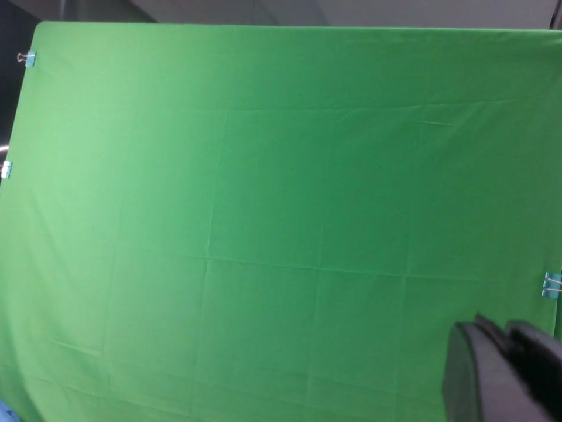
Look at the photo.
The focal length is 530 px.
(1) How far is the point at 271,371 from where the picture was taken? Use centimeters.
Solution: 79.5 centimeters
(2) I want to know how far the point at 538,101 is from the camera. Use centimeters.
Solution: 72.5 centimeters
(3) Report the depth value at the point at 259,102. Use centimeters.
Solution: 88.2 centimeters
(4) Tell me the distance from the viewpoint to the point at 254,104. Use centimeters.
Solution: 88.4 centimeters
